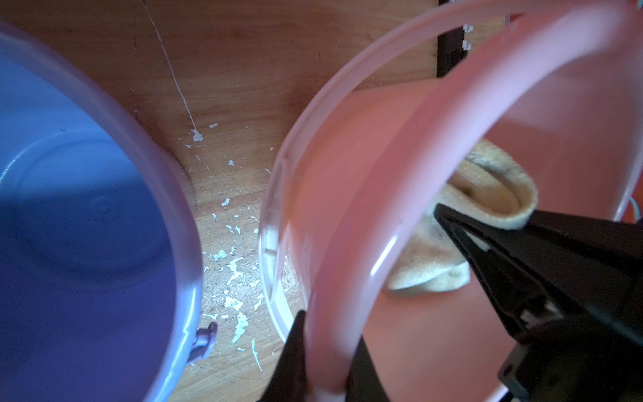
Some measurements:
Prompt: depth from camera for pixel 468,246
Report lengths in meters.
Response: about 0.14 m

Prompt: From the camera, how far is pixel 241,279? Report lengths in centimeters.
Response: about 29 cm

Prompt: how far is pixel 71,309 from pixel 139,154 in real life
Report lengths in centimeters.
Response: about 22 cm

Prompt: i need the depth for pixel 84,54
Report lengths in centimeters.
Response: about 21 cm

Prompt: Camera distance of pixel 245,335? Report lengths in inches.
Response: about 12 in

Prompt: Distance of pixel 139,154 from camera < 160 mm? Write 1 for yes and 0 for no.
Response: 1

